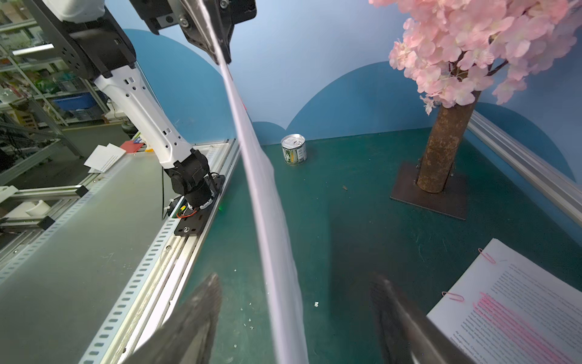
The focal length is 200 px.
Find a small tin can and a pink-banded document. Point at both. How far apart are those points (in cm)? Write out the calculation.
Small tin can: at (293, 153), depth ≈ 63.0 cm
Pink-banded document: at (510, 309), depth ≈ 31.1 cm
Gap across the image ≈ 41.1 cm
Depth gap = 63.0 − 31.1 = 31.9 cm
Distance = √(gap across the image² + depth gap²) = √(41.1² + 31.9²) = 52.0 cm
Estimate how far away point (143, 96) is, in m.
0.394
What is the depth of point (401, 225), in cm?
44.6
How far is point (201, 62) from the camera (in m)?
0.672
